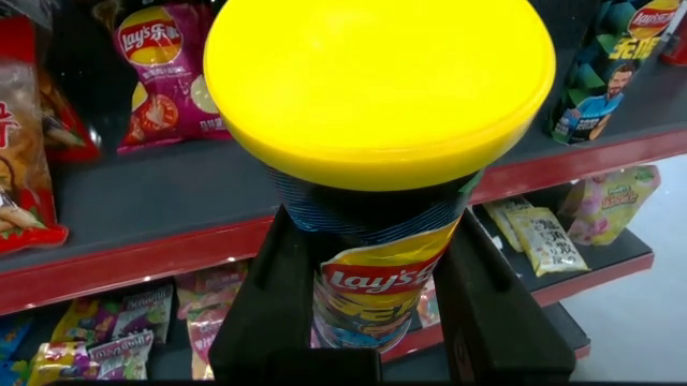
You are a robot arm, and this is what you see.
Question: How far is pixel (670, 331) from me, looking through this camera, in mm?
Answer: 1287 millimetres.

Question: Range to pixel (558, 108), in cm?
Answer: 46.2 centimetres.

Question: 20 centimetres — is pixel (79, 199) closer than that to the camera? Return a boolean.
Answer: False

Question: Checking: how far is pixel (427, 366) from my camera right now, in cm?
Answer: 103.5 centimetres.

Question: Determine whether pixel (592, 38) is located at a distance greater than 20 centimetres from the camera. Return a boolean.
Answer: True

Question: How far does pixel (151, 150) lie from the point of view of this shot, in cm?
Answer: 45.1 centimetres.

